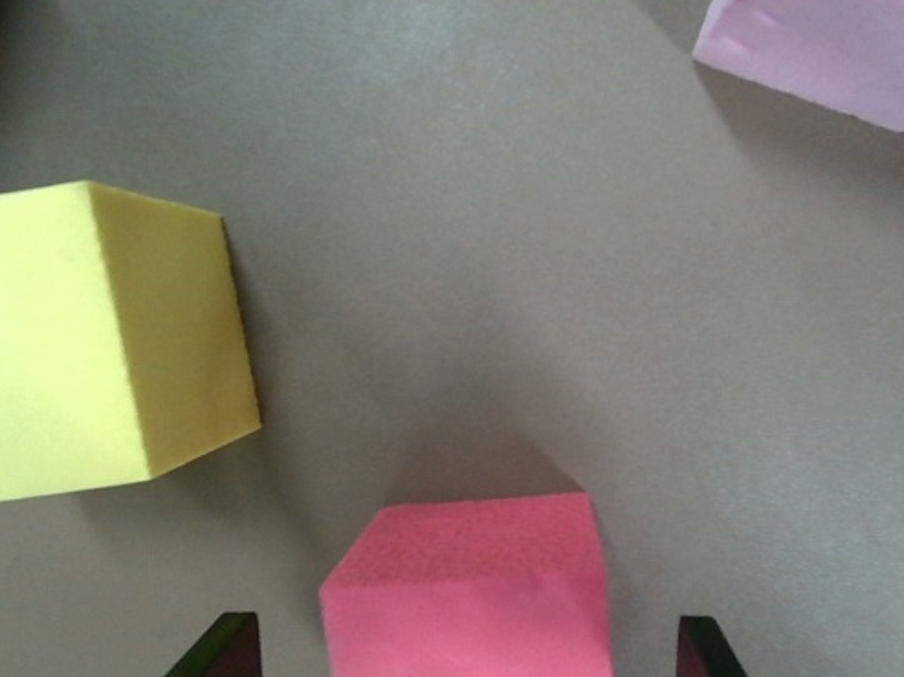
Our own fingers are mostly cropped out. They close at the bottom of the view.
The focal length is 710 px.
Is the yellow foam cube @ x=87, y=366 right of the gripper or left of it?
left
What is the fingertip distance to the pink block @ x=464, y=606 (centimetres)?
2.7
